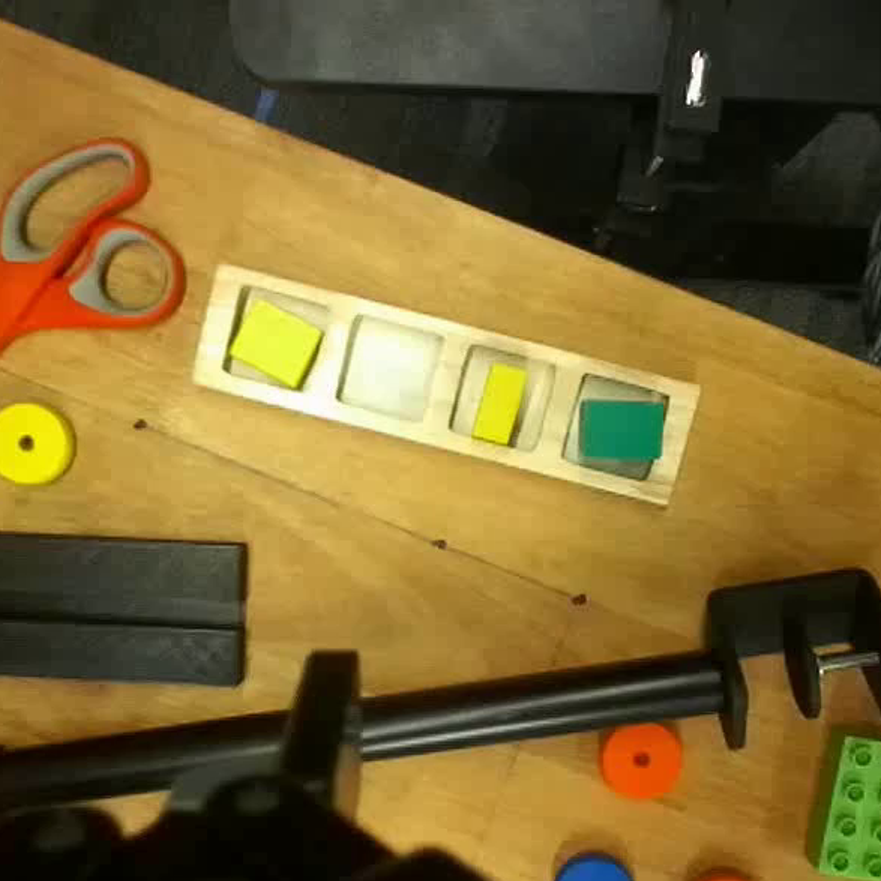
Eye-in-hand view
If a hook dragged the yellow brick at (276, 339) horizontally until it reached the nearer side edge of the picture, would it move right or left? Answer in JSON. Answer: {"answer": "left"}
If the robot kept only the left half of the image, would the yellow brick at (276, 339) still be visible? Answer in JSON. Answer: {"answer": "yes"}
